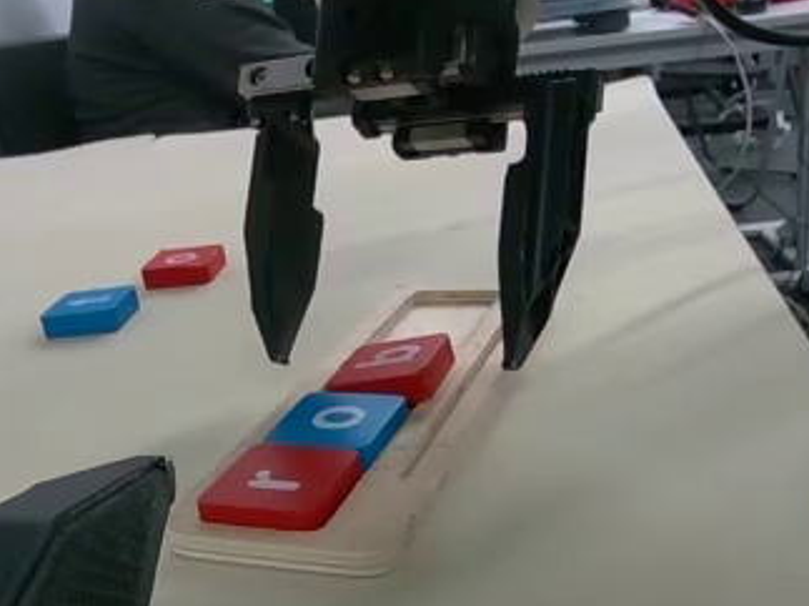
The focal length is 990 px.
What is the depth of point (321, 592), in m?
0.223
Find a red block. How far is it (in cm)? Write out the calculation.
Pixel: (281, 487)
Edge pixels: (215, 483), (350, 492)
Span in the image = sqrt((350 - 215)**2 + (492 - 483)**2) = 135 px
True span ~ 3.5 cm
Distance from the camera = focal length * true span / span in the image = 990 * 3.5 / 135 = 25.7 cm
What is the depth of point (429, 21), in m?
0.230
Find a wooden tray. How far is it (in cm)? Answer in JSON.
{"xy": [366, 537], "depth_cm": 23.0}
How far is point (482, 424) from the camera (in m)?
0.282
